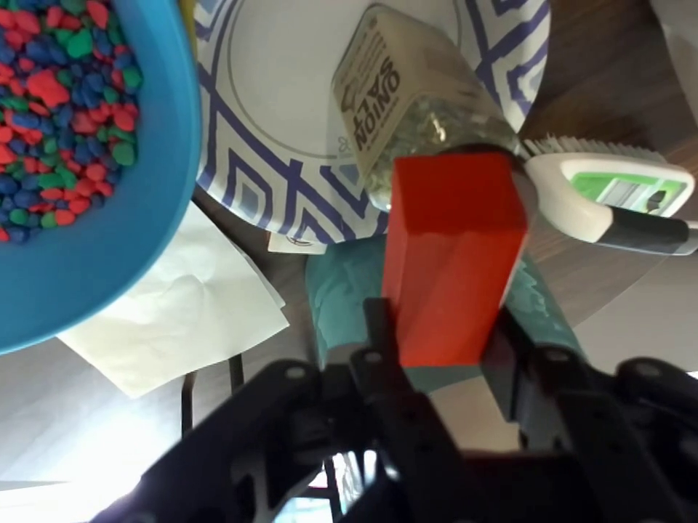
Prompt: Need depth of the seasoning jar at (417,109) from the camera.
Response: ~169 millimetres

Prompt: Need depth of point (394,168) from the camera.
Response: ~141 millimetres

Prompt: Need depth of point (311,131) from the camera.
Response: ~253 millimetres

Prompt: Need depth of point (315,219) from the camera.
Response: ~252 millimetres

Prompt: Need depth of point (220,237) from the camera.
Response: ~290 millimetres

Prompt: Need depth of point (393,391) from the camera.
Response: ~107 millimetres

